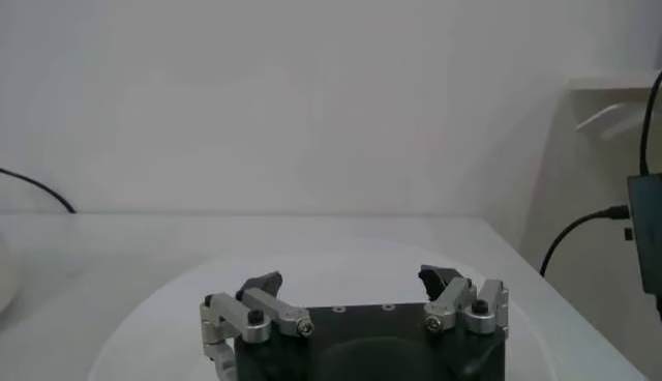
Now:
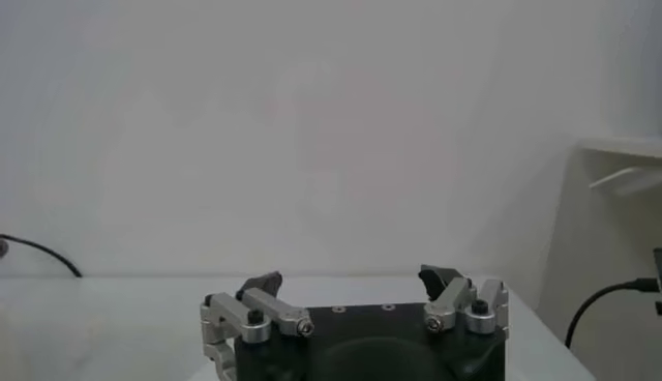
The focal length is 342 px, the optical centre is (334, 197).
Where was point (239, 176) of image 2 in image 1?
[229, 113]
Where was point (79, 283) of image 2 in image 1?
[73, 218]
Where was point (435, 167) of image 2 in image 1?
[424, 107]
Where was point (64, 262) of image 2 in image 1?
[58, 198]
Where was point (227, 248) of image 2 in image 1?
[217, 187]
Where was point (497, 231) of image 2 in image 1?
[482, 174]
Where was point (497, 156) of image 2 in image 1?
[485, 97]
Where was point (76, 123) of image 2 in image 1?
[64, 55]
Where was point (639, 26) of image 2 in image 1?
out of view
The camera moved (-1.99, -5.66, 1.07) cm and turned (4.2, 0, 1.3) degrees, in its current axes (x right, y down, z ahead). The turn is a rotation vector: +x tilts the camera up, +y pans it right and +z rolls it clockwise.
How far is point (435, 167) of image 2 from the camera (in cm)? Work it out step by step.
In image 1: (424, 107)
Lens distortion: small
Corrected for the turn = (424, 107) rotated by (-4.2, 0, -1.3) degrees = (421, 131)
Disparity in y = 131 - 167 = -36 px
Pixels from centre = 131 - 197 = -66 px
Depth = (focal length × move down - pixels from centre × move ahead) / disparity = (342 × (-5.66) - (-66) × 1.07) / (-36) = (-1935.72 - (-70.62)) / (-36) = -1865.1 / (-36) = 51.8 cm
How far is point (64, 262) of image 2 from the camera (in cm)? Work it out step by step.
In image 1: (58, 198)
Lens distortion: small
Corrected for the turn = (58, 198) rotated by (-4.2, 0, -1.3) degrees = (57, 229)
Disparity in y = 229 - 262 = -33 px
Pixels from centre = 229 - 197 = 32 px
Depth = (focal length × move down - pixels from centre × move ahead) / disparity = (342 × (-5.66) - 32 × 1.07) / (-33) = (-1935.72 - 34.24) / (-33) = -1969.96 / (-33) = 59.7 cm
